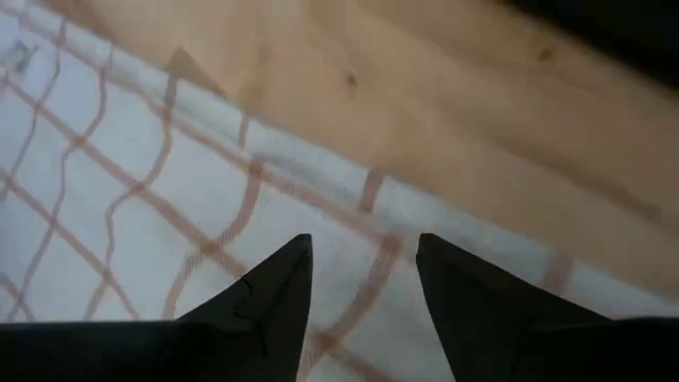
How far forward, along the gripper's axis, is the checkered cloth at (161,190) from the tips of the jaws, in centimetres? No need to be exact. 8 centimetres
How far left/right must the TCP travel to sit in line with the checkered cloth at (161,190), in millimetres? 109 millimetres to the left
